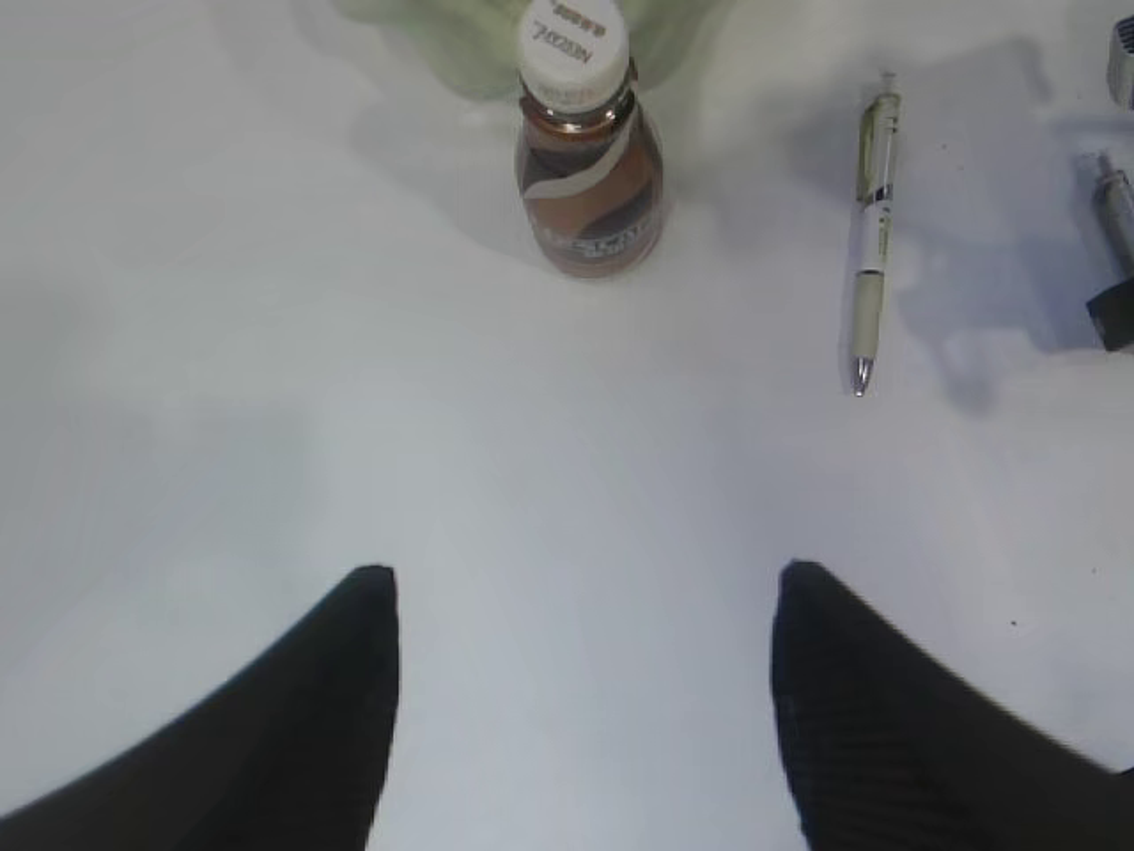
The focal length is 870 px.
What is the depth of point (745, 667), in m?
0.373
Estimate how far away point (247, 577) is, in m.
0.394
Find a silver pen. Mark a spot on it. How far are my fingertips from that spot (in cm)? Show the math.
Where the fingertips would meet: pixel (584, 626), depth ≈ 12.0 cm
Silver pen: pixel (879, 123), depth ≈ 39.6 cm
Ahead = object depth − fingertip depth = 39.6 − 12.0 = 27.6 cm
Right of the fingertips ≈ 13.8 cm
Down from the fingertips ≈ -15.5 cm
Distance = √(ahead² + right² + down²) = √(27.6² + 13.8² + (-15.5)²) = 34.5 cm
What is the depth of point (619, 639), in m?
0.378
